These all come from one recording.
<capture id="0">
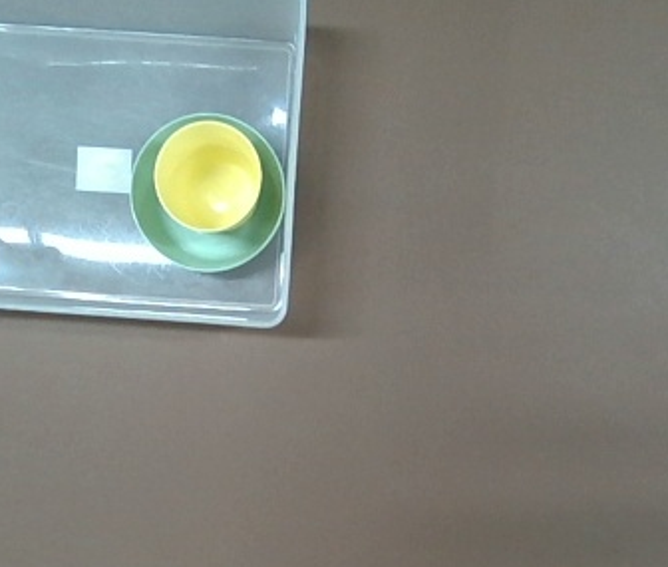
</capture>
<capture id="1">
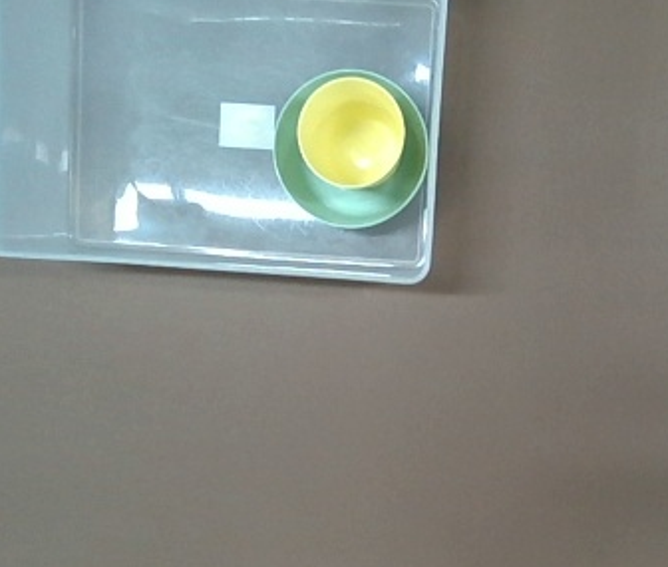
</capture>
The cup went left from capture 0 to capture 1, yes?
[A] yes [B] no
[B]
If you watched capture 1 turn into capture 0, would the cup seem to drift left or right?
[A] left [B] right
[A]
